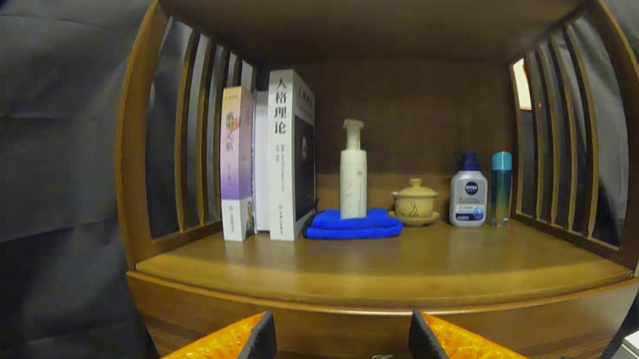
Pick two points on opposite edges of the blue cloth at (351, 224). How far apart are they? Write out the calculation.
Actual span: about 12.7 cm
Edge pixels: (309, 226), (400, 222)
Span in pixels = sqrt((400 - 309)^2 + (226 - 222)^2) = 91 px
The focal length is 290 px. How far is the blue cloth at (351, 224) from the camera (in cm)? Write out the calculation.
Distance from the camera = focal length * actual span / span in pixels = 290 * 12.7 / 91 = 40.5 cm
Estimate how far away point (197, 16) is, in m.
0.27
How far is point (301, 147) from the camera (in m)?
0.41
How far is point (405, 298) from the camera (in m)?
0.21
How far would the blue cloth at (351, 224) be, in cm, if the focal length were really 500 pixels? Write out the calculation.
Distance from the camera = focal length * actual span / span in pixels = 500 * 12.7 / 91 = 69.8 cm
